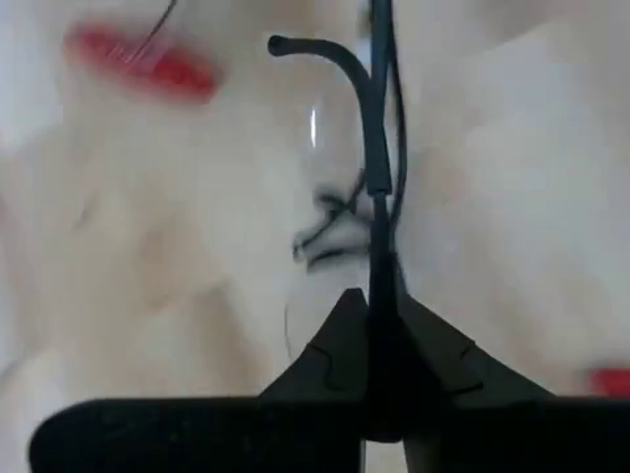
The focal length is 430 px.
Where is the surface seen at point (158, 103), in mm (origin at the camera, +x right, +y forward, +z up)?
(-75, 209, 64)

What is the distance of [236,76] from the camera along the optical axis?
8.00 inches

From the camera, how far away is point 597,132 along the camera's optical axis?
0.167 metres

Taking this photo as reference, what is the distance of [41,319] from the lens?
0.658ft

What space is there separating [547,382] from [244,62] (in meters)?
0.191

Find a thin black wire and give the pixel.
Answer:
(400,145)

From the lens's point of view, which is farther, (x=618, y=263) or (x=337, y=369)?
(x=618, y=263)

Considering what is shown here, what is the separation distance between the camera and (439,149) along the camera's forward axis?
0.585ft

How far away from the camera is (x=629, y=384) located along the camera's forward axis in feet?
0.484

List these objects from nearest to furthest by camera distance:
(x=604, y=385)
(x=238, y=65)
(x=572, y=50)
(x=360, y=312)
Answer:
(x=360, y=312)
(x=604, y=385)
(x=572, y=50)
(x=238, y=65)

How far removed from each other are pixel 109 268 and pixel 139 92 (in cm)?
8.6

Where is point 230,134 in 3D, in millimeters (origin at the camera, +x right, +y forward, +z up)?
(-39, 199, 47)

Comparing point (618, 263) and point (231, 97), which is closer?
point (618, 263)

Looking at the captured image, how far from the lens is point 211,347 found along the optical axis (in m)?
0.183

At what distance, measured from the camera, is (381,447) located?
0.162 m

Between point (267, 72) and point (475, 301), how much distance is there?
139 millimetres

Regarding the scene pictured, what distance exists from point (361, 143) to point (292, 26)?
0.069 meters

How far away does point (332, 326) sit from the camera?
82mm
